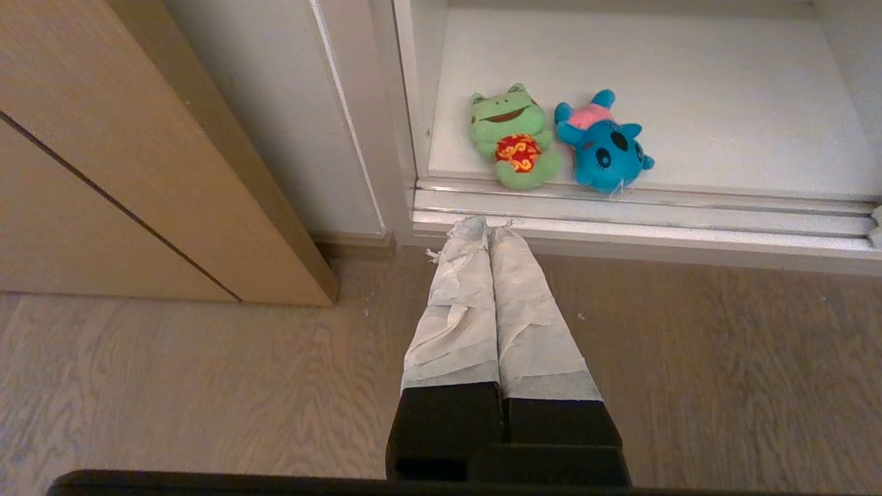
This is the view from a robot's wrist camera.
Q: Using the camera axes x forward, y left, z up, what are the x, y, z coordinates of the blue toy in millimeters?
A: (681, -258, 136)
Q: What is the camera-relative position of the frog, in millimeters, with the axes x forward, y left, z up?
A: (721, -111, 192)
